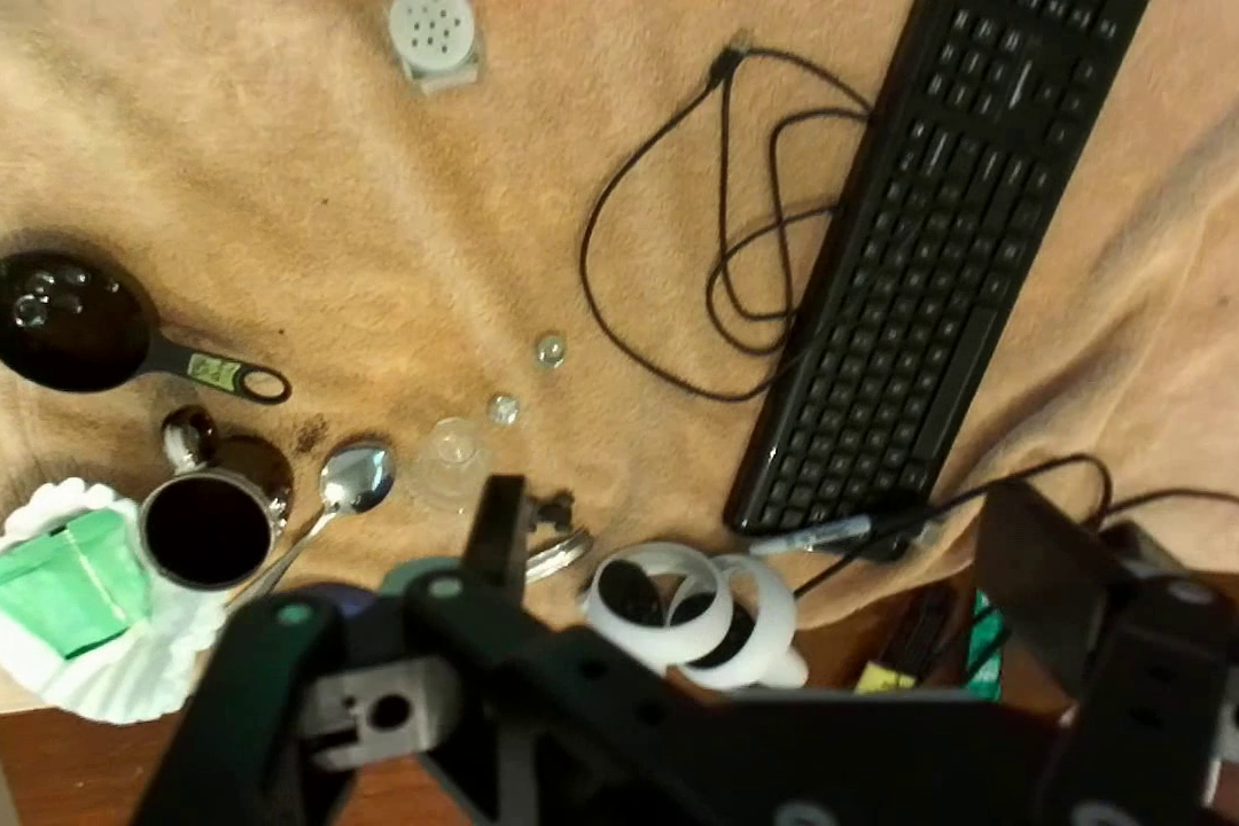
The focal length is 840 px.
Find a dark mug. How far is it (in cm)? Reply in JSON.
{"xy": [213, 514], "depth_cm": 49.1}
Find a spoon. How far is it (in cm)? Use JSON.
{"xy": [357, 474], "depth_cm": 53.8}
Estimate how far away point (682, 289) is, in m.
0.545
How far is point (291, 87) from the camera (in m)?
0.488
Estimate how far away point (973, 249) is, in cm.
54.5
